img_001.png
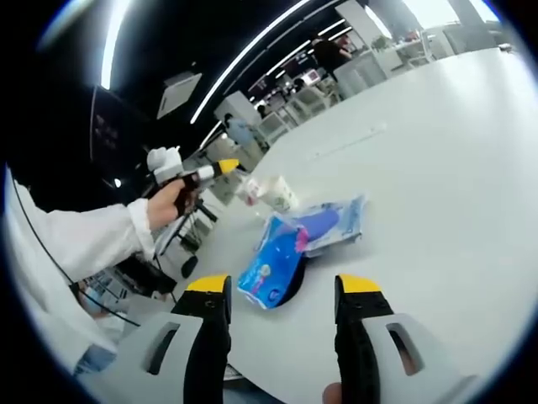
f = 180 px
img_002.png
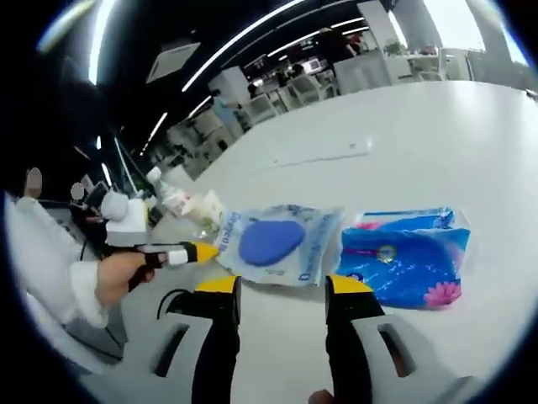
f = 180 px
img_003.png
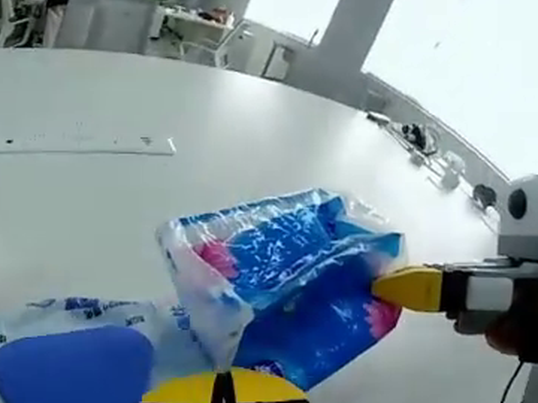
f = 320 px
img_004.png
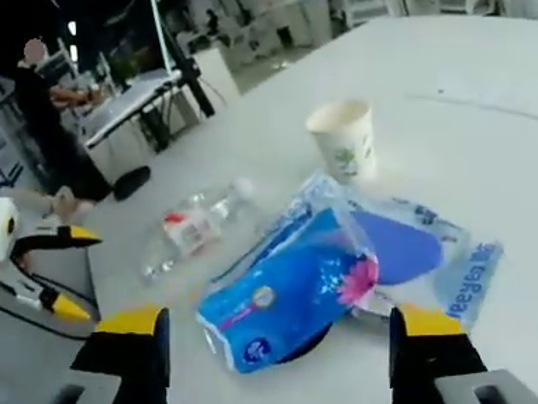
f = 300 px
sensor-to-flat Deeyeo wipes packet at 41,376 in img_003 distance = 12.5 centimeters
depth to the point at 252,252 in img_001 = 40.9 centimeters
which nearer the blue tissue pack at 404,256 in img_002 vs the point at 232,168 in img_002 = The blue tissue pack at 404,256 in img_002
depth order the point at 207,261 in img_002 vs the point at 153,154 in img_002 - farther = The point at 153,154 in img_002
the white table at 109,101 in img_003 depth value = 49.7 centimeters
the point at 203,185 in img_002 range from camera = 65.1 centimeters
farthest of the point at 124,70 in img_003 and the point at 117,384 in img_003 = The point at 124,70 in img_003
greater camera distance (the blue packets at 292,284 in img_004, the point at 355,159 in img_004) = The point at 355,159 in img_004
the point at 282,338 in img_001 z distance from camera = 18.9 centimeters
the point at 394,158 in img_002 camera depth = 25.2 centimeters
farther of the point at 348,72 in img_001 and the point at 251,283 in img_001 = The point at 348,72 in img_001
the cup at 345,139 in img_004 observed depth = 30.1 centimeters
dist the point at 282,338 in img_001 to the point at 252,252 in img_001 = 23.8 centimeters
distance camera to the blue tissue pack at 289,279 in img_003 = 15.6 centimeters
